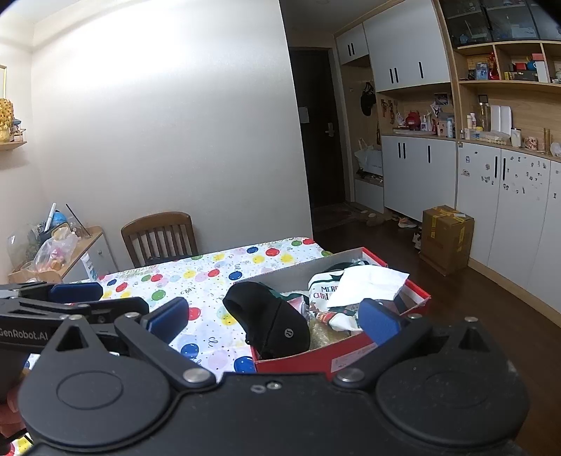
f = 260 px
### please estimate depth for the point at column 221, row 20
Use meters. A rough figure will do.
1.1

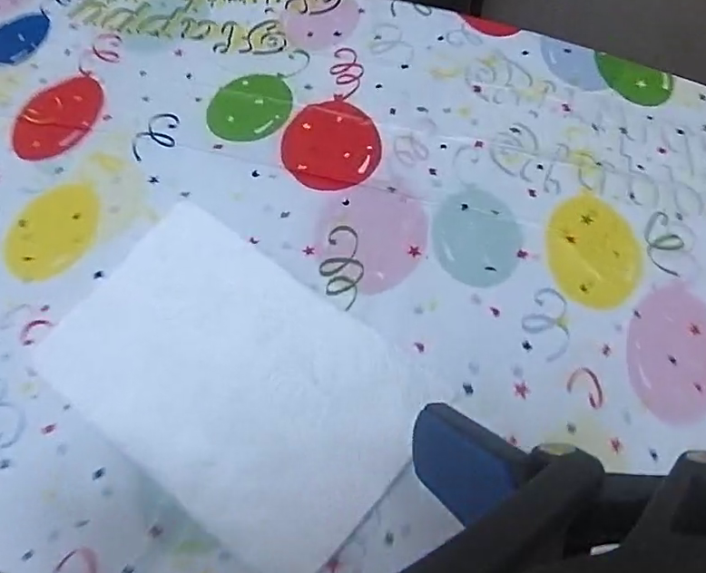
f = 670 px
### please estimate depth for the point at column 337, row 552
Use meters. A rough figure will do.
0.2

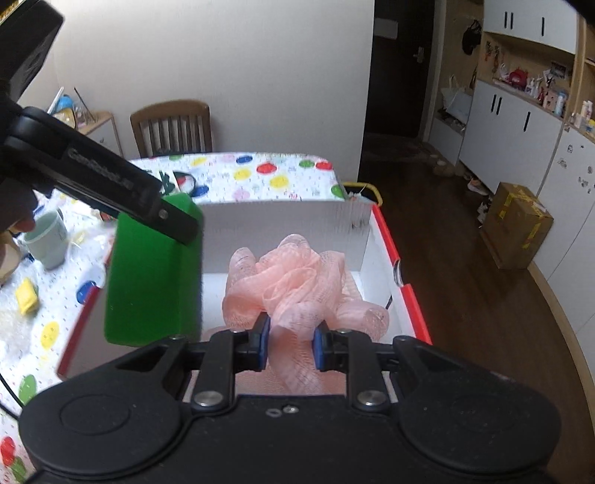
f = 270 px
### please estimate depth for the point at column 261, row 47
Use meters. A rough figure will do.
1.0

